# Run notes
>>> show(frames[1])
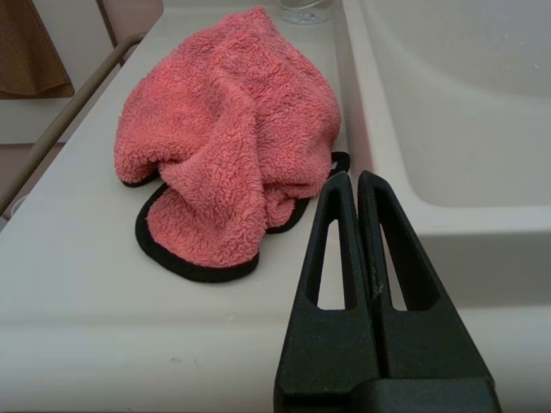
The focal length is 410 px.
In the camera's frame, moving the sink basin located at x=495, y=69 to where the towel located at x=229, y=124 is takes 24.6 cm left, 11.1 cm down and 24.8 cm back.
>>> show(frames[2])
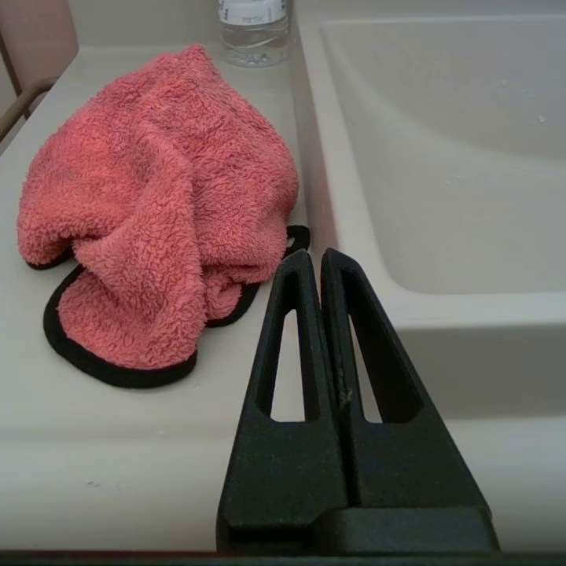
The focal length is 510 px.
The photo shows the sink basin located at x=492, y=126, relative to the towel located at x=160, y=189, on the right.
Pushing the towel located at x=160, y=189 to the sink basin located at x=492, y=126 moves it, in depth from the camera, farther
